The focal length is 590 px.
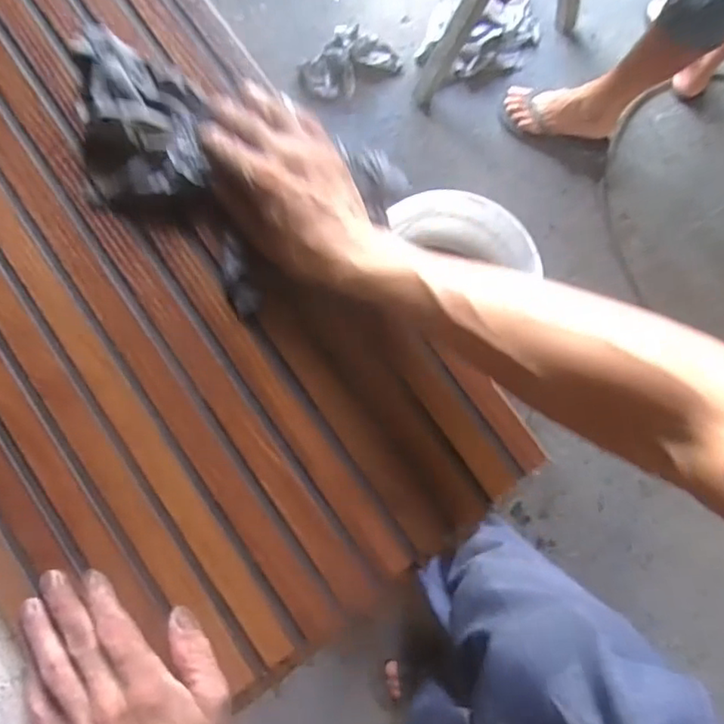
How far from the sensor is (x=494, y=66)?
1.34 m

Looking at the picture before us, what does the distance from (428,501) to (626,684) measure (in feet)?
0.78

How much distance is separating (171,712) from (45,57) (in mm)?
483

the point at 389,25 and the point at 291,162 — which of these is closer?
the point at 291,162

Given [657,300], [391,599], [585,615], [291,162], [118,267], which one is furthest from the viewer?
[657,300]

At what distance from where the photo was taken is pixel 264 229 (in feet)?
1.35

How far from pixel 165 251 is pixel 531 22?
4.133 ft

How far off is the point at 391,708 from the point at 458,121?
120.4cm

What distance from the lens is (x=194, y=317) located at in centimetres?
44.0

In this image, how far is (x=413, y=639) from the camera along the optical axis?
3.554ft

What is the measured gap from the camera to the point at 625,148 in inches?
52.03

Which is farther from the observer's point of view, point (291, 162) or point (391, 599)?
point (391, 599)

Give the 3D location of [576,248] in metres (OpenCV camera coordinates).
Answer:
(0.477, -0.253, 1.321)

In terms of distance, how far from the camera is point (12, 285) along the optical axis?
1.438ft

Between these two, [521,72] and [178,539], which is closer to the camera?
[178,539]

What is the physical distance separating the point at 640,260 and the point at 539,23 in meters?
0.59

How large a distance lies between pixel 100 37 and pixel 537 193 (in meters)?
1.07

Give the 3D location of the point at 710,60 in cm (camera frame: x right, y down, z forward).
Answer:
(73.9, -63.8, 125.5)

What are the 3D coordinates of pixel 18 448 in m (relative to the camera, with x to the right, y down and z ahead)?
(-0.242, 0.061, 0.417)

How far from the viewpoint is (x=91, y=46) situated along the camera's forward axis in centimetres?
44.7

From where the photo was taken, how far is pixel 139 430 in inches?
16.71

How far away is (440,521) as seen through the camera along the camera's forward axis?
1.383ft

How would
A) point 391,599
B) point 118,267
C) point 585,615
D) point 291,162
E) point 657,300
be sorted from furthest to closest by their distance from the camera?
1. point 657,300
2. point 391,599
3. point 585,615
4. point 118,267
5. point 291,162
